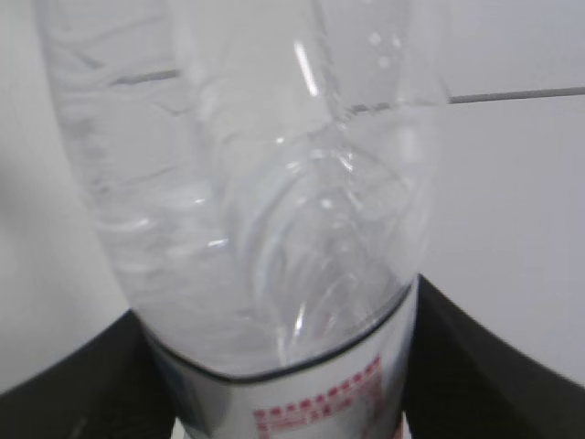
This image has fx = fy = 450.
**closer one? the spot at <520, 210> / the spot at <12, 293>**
the spot at <12, 293>

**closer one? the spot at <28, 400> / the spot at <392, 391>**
the spot at <28, 400>

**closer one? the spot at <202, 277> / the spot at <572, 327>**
the spot at <202, 277>

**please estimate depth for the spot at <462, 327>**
0.087 m

